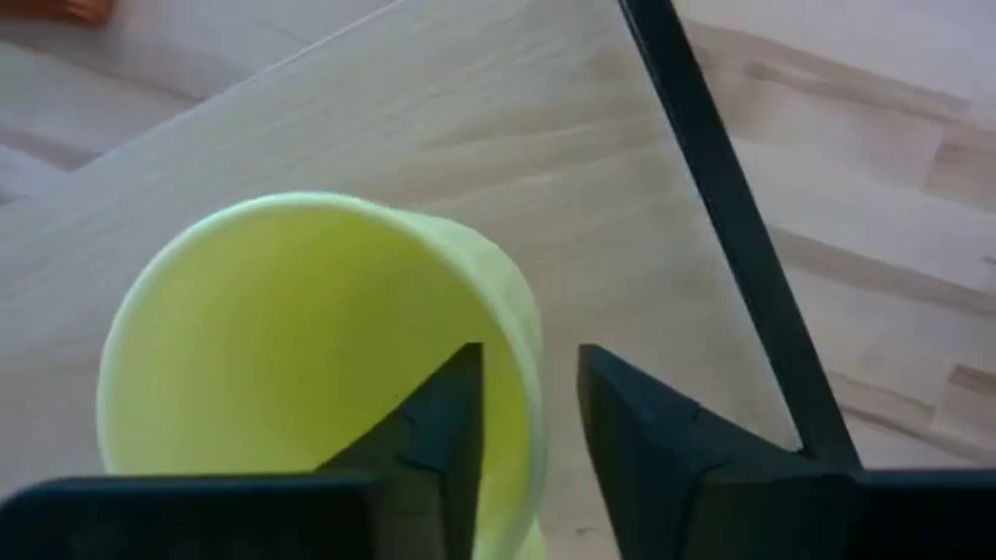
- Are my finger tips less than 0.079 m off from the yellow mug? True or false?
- true
